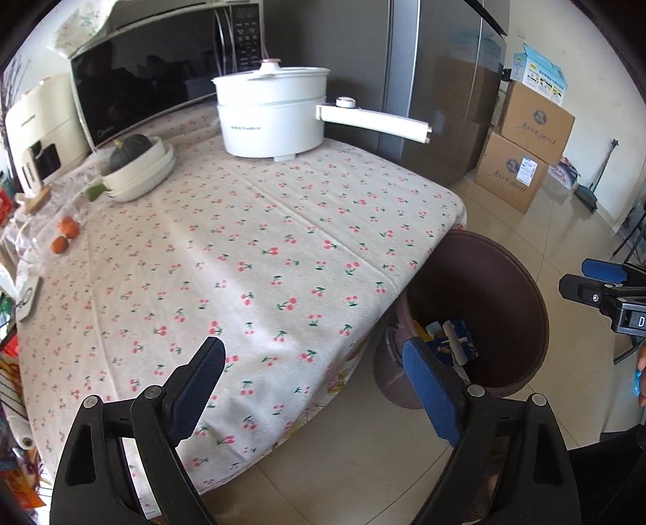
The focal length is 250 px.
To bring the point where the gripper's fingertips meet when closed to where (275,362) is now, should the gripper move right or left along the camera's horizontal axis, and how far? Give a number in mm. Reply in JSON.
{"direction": "left", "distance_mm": 33}

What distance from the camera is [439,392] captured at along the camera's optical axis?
2.74 inches

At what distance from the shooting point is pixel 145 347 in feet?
0.67

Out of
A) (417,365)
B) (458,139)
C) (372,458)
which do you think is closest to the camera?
(417,365)

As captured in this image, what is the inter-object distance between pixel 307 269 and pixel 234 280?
0.254 ft

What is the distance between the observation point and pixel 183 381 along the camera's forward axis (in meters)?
0.07

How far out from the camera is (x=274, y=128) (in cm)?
38.3

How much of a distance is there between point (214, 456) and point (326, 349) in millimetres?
147

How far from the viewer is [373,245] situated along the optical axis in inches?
11.16

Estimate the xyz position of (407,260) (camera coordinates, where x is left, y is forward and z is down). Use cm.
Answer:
(-10.4, 26.8, -1.3)

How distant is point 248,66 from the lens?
1.410 ft

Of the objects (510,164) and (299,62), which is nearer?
(299,62)

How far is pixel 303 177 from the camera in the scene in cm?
39.4

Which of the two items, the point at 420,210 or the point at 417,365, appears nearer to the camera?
the point at 417,365

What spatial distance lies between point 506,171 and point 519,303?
99.3 centimetres

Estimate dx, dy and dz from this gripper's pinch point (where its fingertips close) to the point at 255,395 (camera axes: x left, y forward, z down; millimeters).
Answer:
(49, 49, 66)

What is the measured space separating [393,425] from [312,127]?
61.6 cm

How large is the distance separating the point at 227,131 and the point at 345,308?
403 millimetres

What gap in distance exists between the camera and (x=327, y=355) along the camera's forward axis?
201 millimetres

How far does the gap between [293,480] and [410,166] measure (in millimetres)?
786

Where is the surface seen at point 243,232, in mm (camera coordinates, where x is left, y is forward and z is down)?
(91, 300, -49)

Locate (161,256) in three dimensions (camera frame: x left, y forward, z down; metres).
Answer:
(0.207, 0.286, -0.021)

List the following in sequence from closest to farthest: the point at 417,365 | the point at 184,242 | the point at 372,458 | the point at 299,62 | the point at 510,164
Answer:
1. the point at 417,365
2. the point at 184,242
3. the point at 372,458
4. the point at 299,62
5. the point at 510,164

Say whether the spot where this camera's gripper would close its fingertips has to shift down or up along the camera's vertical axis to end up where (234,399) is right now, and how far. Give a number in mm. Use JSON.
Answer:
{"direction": "down", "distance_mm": 67}

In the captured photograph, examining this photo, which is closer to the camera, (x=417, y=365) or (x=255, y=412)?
(x=417, y=365)

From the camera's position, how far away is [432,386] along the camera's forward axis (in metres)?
0.08

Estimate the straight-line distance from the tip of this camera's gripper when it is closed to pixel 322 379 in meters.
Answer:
0.10
